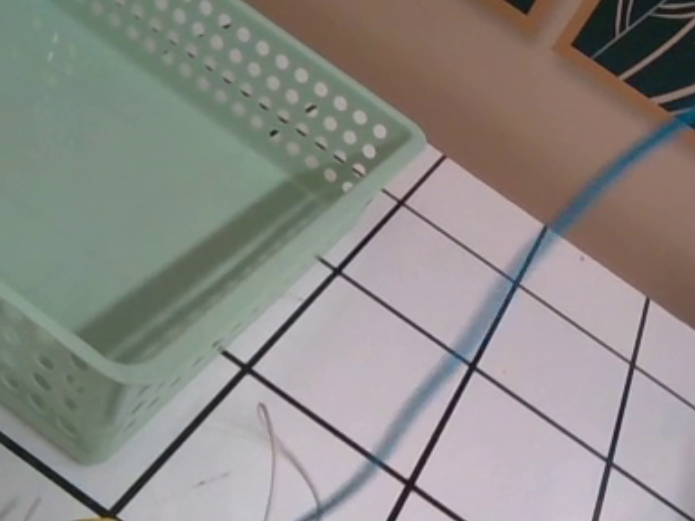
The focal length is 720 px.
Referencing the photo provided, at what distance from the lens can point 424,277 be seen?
46.6cm

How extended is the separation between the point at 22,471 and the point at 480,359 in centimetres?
25.7

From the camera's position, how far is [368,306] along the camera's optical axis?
42.6cm

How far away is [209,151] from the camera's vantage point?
462mm

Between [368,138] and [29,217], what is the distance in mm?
192

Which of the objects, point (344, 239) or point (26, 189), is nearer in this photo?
point (26, 189)

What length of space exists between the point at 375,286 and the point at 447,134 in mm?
246

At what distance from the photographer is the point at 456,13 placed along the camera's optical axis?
0.586 meters

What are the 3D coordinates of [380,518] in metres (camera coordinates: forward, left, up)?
(0.331, -0.016, -0.121)

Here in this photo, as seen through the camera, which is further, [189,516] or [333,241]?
[333,241]

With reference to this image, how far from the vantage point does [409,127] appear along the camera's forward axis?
1.388ft

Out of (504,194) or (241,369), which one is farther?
(504,194)

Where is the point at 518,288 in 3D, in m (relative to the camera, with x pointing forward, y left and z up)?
(0.499, -0.121, -0.020)

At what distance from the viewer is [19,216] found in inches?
14.61

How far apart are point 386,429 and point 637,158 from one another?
342mm

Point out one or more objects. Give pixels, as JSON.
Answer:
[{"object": "blue cable", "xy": [549, 236]}]

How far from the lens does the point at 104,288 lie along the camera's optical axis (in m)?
0.360

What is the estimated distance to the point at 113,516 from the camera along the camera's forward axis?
28.7 centimetres
